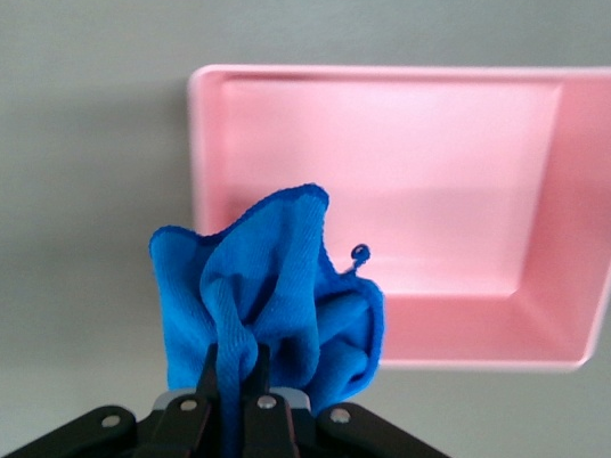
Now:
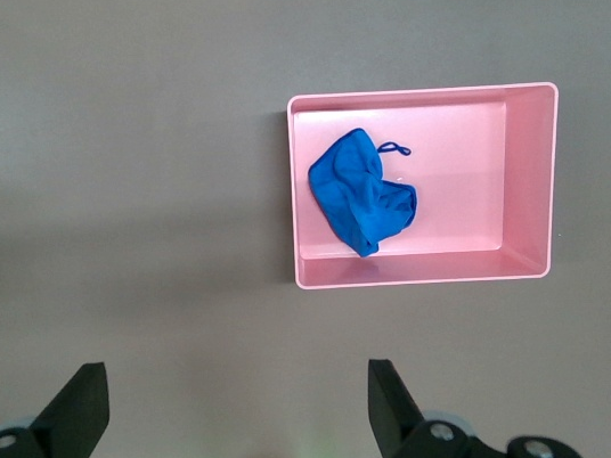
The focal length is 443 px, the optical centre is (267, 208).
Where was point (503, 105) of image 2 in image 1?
[555, 90]
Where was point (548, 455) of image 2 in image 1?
on the gripper
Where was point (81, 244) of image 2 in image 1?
out of view
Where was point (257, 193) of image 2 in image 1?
[167, 199]
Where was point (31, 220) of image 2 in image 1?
out of view
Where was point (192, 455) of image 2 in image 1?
out of view
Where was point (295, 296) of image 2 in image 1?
hidden
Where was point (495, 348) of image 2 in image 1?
[484, 411]
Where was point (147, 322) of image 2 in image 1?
[22, 358]
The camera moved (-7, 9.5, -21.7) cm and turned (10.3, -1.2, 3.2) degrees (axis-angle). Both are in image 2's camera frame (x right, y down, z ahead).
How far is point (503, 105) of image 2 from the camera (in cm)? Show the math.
In image 1: (555, 90)
Lens distortion: small
Corrected for the turn = (555, 90) rotated by (-10.3, 1.2, -3.2) degrees = (554, 156)
Shift in x = 554 - 503 = 51 px
Pixels from centre = 554 - 267 = 287 px
Depth = (focal length × move right - pixels from centre × move ahead) / shift = (443 × (-7) - 287 × (-21.7)) / 51 = (-3101 - (-6227.9)) / 51 = 3126.9 / 51 = 61.3 cm
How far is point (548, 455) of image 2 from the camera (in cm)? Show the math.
In image 1: it moves with the camera, so can't triangulate
Estimated depth ≈ 9.3 cm
